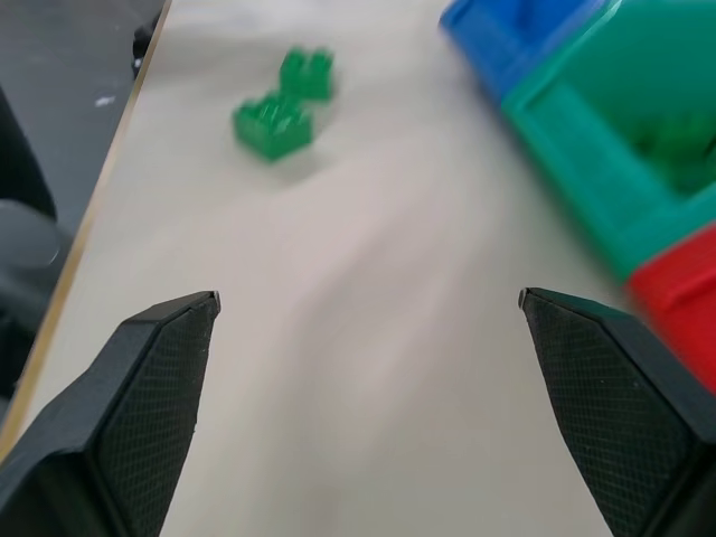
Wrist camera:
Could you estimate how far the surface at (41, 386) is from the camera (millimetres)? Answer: 144mm
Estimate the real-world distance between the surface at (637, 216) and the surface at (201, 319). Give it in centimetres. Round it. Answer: 15cm
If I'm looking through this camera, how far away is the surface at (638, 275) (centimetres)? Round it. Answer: 15cm
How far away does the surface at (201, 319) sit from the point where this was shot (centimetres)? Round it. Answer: 9cm
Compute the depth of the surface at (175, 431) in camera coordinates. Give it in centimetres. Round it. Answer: 7cm
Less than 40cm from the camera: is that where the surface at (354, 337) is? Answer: yes
